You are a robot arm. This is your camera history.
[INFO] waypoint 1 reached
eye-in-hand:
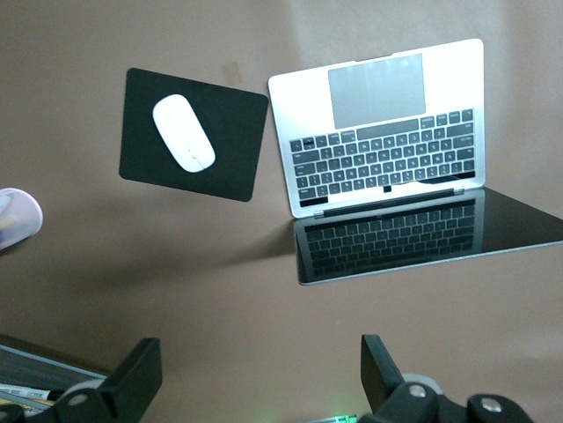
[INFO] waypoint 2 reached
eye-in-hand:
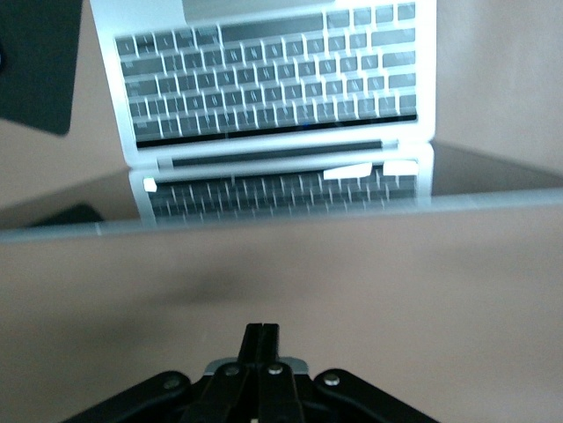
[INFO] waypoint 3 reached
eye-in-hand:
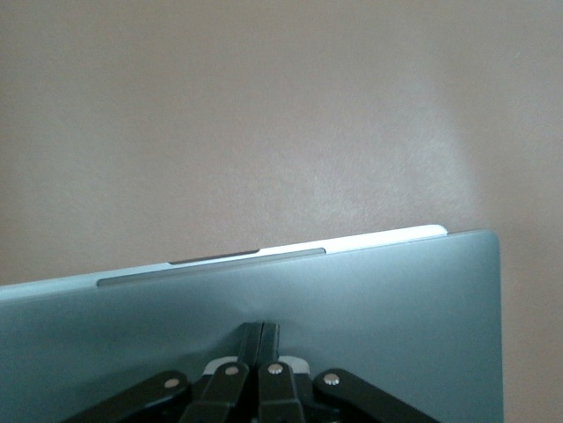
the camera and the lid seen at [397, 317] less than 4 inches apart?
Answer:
nope
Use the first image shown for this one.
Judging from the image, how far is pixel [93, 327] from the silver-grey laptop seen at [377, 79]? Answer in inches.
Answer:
Roughly 24.2 inches in a straight line.
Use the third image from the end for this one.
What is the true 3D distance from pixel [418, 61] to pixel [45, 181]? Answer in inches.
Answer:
It's about 22.9 inches.
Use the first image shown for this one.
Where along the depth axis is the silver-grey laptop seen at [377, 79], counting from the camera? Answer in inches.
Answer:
About 18.7 inches.
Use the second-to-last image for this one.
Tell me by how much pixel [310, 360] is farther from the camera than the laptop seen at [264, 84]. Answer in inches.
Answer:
Looks like 3.1 inches.
